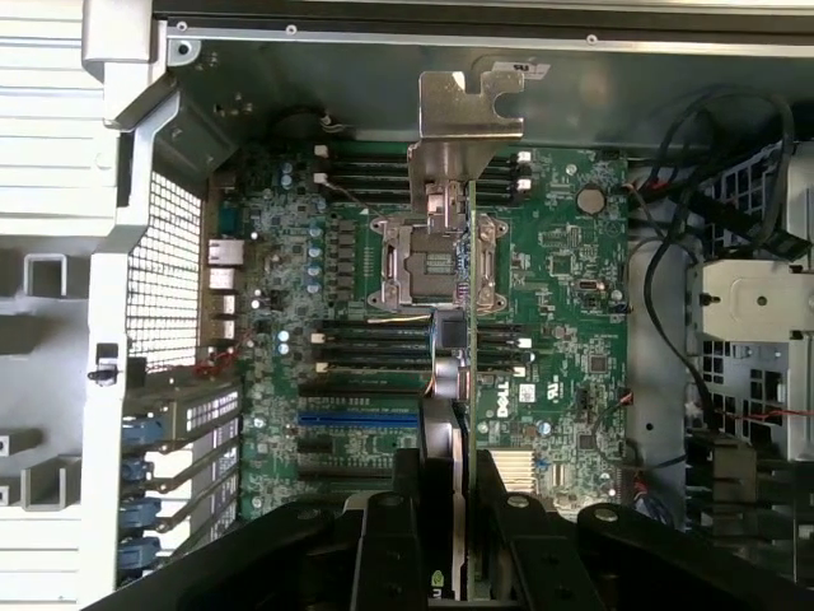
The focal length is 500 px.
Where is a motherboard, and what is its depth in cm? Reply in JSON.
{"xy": [344, 274], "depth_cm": 36.9}
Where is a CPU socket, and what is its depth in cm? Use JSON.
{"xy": [425, 266], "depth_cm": 37.1}
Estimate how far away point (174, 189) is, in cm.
29.7
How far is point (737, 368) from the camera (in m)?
0.340
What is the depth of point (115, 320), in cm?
22.2
